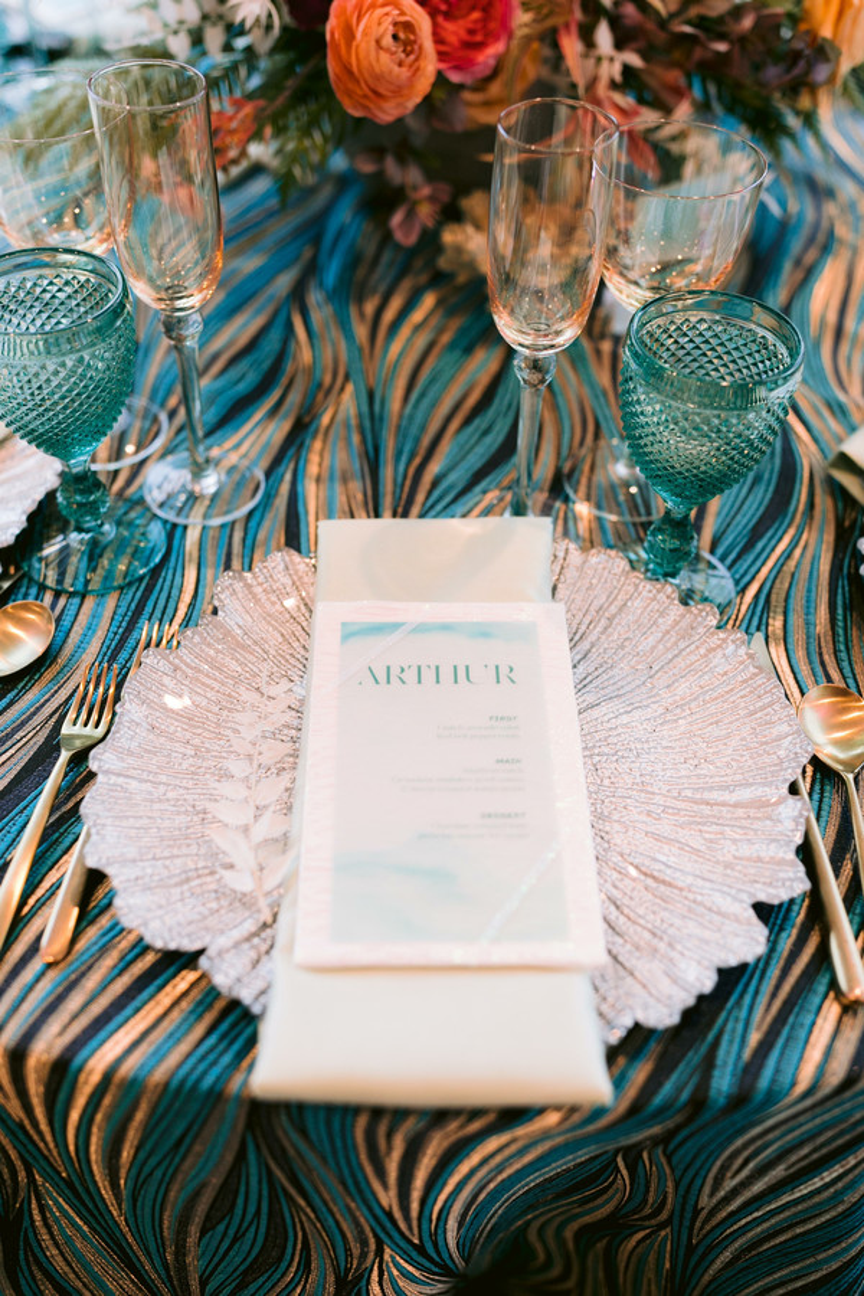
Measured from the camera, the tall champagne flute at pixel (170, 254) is 77.8 cm away.
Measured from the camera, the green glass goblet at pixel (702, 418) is 74.1 cm away.
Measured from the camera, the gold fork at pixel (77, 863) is 66.7 cm away.
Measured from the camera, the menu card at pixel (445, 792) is 65.7 cm away.
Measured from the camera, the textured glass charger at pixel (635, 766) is 69.1 cm away.
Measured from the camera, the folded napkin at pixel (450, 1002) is 59.6 cm away.
